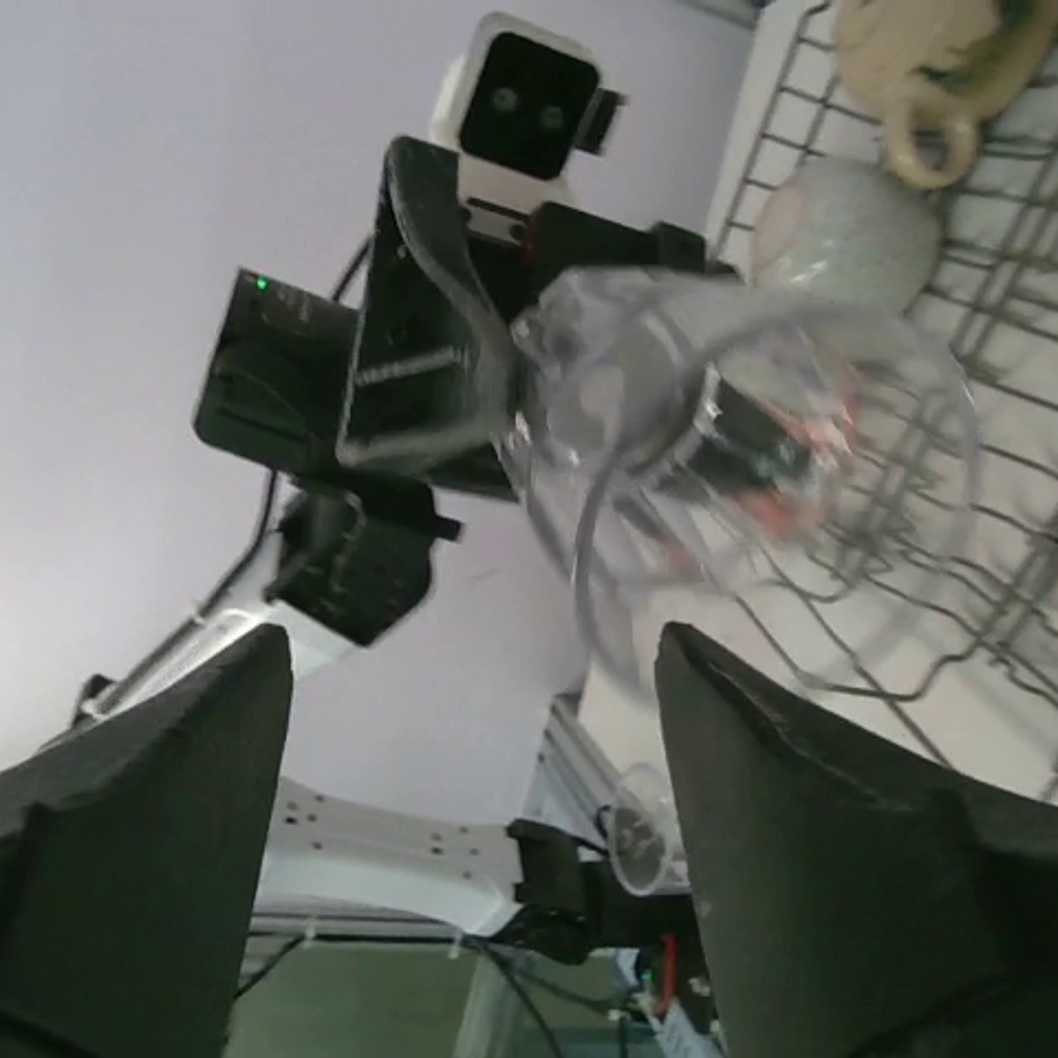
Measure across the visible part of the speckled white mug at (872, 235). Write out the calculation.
True span: about 10.2 cm
Edge pixels: (761, 214), (936, 248)
Span in pixels = sqrt((936 - 761)^2 + (248 - 214)^2) = 178 px
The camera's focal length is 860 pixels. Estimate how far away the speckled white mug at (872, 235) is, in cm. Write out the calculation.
Depth = focal length * true span / span in pixels = 860 * 10.2 / 178 = 49.3 cm
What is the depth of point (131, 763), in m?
0.086
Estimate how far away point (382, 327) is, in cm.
25.3
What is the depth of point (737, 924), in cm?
10.4
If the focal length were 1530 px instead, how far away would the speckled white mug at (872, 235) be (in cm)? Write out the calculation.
Depth = focal length * true span / span in pixels = 1530 * 10.2 / 178 = 87.7 cm
